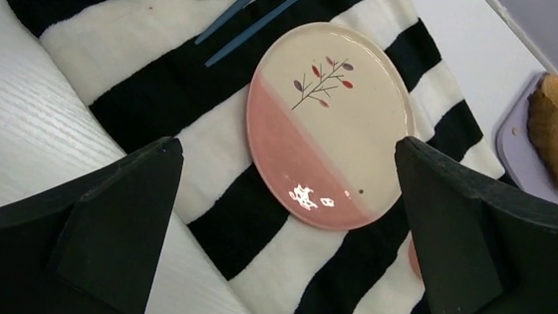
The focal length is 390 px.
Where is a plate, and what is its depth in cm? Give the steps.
Pixel: (326, 122)
Opposite edges: (306, 223), (348, 29)
Size in pixels = sqrt((348 - 306)^2 + (223 - 29)^2) = 198 px
Real size ≈ 20.7 cm
Depth = focal length * real size / size in pixels = 390 * 20.7 / 198 = 40.8 cm
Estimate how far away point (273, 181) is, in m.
0.347
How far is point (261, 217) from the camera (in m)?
0.337
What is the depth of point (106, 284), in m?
0.094
